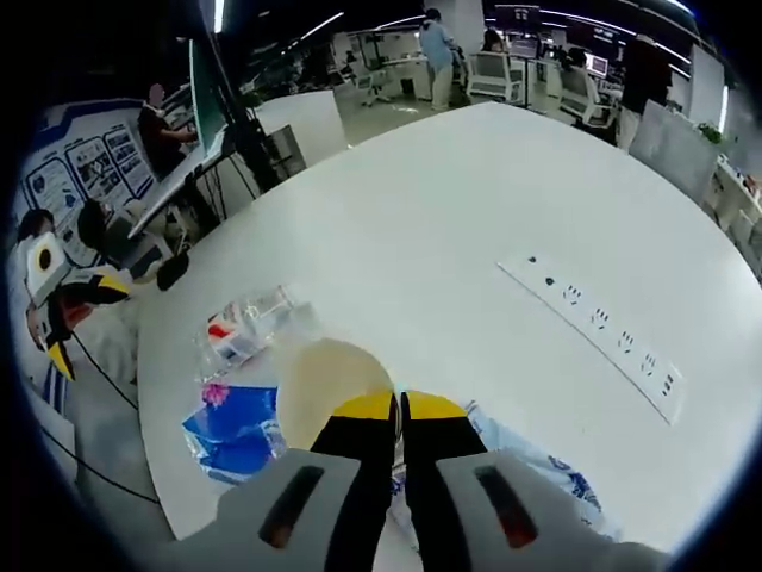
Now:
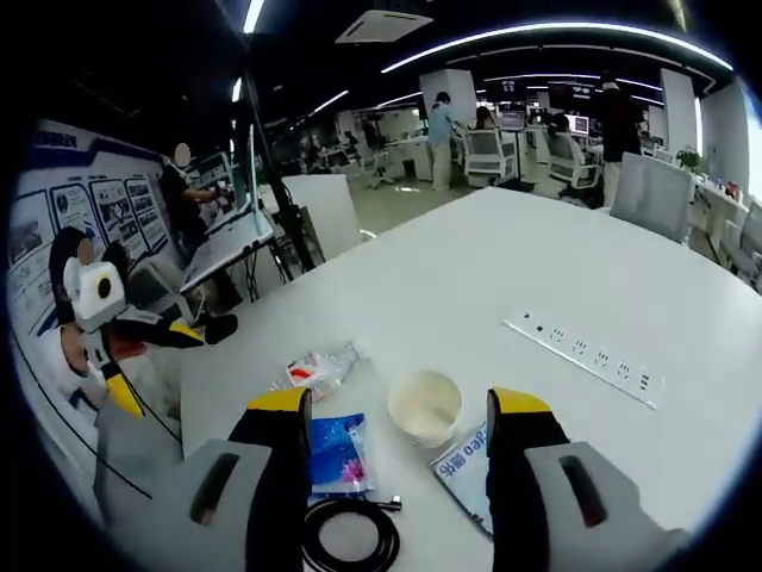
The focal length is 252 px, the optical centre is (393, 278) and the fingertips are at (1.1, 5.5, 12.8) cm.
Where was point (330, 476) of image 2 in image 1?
[246, 458]
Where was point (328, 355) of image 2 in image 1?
[250, 306]
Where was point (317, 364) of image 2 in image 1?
[236, 319]
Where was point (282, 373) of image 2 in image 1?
[204, 330]
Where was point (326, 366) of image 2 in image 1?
[247, 321]
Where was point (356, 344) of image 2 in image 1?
[287, 290]
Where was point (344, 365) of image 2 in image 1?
[269, 318]
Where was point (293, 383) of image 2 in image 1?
[211, 344]
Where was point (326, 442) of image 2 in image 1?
[248, 419]
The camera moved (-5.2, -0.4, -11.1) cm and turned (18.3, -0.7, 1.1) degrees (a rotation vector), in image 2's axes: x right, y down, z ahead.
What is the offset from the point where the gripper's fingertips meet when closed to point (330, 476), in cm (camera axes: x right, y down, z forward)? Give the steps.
Same point in image 1: (246, 458)
Lens distortion: too large to triangulate
Depth by eye: about 20.7 cm
Right of the camera: about -7.0 cm
Down from the camera: about 21.8 cm
Offset = (right, down, depth) - fingertips = (-7.0, 21.8, 20.7) - (1.1, 5.5, 12.8) = (-8.1, 16.3, 7.9) cm
Would closing now pinch that exact spot? no
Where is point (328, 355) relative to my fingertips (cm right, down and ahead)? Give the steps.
Same point in image 1: (250, 306)
Lens distortion: too large to triangulate
Depth by eye: about 31.5 cm
Right of the camera: about -8.7 cm
Down from the camera: about 10.3 cm
Offset = (right, down, depth) - fingertips = (-8.7, 10.3, 31.5) - (1.1, 5.5, 12.8) = (-9.8, 4.8, 18.7) cm
Would closing now pinch that exact spot? no
